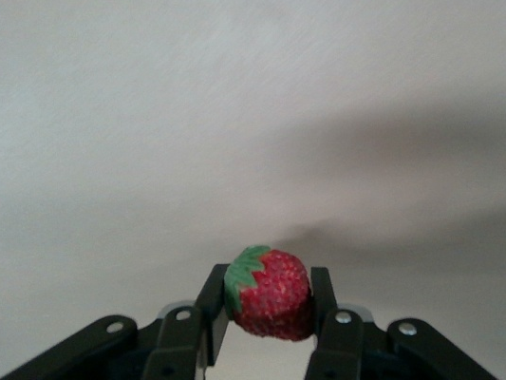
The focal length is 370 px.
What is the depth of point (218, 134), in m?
0.188
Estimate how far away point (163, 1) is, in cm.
18.1
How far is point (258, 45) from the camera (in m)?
0.178
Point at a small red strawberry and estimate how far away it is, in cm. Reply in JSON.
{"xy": [269, 298], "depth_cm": 13.0}
